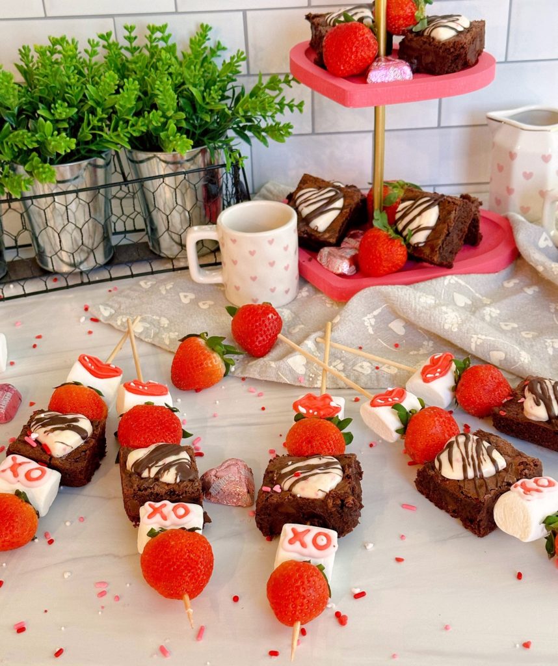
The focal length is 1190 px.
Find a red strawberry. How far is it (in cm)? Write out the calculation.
Pixel: (200, 361)
Endpoints: (171, 380), (229, 345)
Size in pixels = √((229 − 171)² + (380 − 345)²) = 68 px
Real size ≈ 4.9 cm
Distance = focal length × real size / size in pixels = 1190 × 4.9 / 68 = 85.8 cm
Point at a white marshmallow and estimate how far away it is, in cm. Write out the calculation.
Pixel: (168, 518)
Endpoints: (138, 525), (203, 510)
Size in pixels = √((203 − 138)² + (525 − 510)²) = 67 px
Real size ≈ 4.1 cm
Distance = focal length × real size / size in pixels = 1190 × 4.1 / 67 = 72.8 cm
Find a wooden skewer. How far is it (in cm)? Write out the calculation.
Pixel: (367, 355)
Endpoints: (315, 339), (415, 371)
Size in pixels = √((415 − 315)² + (371 − 339)²) = 105 px
Real size ≈ 7.5 cm
Distance = focal length × real size / size in pixels = 1190 × 7.5 / 105 = 85.0 cm
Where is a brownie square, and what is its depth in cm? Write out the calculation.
Pixel: (477, 489)
Endpoints: (434, 503), (538, 460)
Size in pixels = √((538 − 434)² + (503 − 460)²) = 113 px
Real size ≈ 7.2 cm
Distance = focal length × real size / size in pixels = 1190 × 7.2 / 113 = 75.8 cm
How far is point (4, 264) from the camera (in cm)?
102.1
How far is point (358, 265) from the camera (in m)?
0.968
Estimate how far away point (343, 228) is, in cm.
98.0
